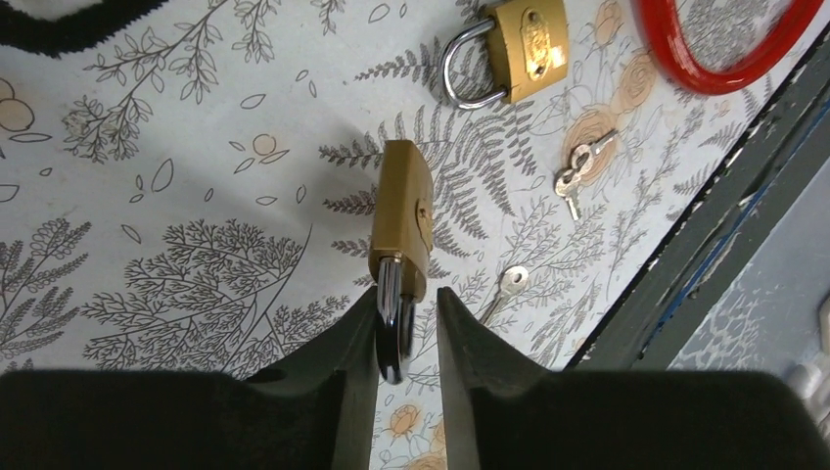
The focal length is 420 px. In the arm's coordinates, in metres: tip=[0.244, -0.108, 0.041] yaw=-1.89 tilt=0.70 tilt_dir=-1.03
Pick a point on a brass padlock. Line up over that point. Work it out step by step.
Brass padlock: pixel (523, 24)
Where the gripper would land: (372, 258)
Error right in the image ~ 0.056 m
Error up in the image ~ 0.090 m
Image right, in the arm's axes = (cos(yaw), sin(yaw)) = (cos(-1.89), sin(-1.89)) = (-0.314, -0.949)
Image up, in the arm's axes = (-sin(yaw), cos(yaw)) = (0.949, -0.314)
Move = error right * image right + error up * image up = 0.056 * (-0.314, -0.949) + 0.090 * (0.949, -0.314) = (0.068, -0.081) m
Target = tip + move = (0.244, -0.108) + (0.068, -0.081) = (0.312, -0.189) m
Length of the move = sqrt(0.068**2 + (-0.081)**2) = 0.106 m
Already lined up (within 0.02 m)? 0.106 >= 0.02, so no
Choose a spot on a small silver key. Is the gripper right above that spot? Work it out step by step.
Small silver key: pixel (569, 178)
Where the gripper would land: (372, 258)
Error right in the image ~ 0.106 m
Error up in the image ~ 0.024 m
Image right, in the arm's axes = (cos(yaw), sin(yaw)) = (cos(-1.89), sin(-1.89)) = (-0.314, -0.949)
Image up, in the arm's axes = (-sin(yaw), cos(yaw)) = (0.949, -0.314)
Move = error right * image right + error up * image up = 0.106 * (-0.314, -0.949) + 0.024 * (0.949, -0.314) = (-0.011, -0.108) m
Target = tip + move = (0.244, -0.108) + (-0.011, -0.108) = (0.233, -0.216) m
Length of the move = sqrt((-0.011)**2 + (-0.108)**2) = 0.109 m
Lined up (within 0.02 m)? 0.109 >= 0.02, so no
